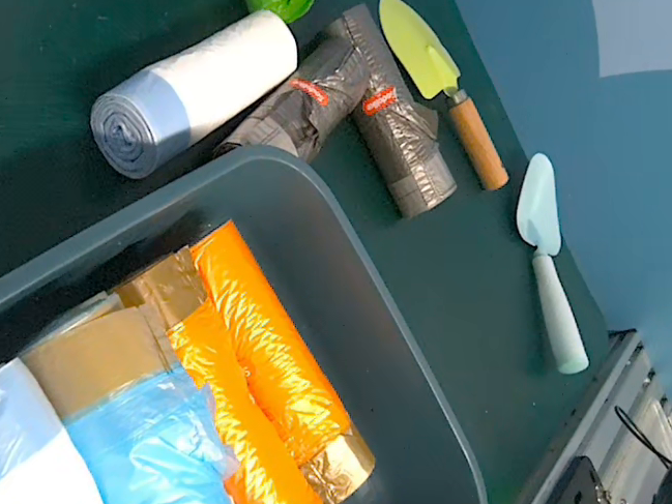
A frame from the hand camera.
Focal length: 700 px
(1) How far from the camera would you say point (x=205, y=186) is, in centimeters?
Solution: About 31.8 centimeters.
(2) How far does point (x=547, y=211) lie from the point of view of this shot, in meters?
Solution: 0.686 meters from the camera.
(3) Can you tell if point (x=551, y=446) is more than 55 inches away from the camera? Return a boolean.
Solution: False
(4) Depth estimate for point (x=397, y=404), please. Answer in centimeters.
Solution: Approximately 40.7 centimeters.
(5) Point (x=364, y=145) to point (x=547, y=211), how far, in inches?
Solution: I get 9.3 inches.
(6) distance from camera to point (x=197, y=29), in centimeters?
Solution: Roughly 43.2 centimeters.
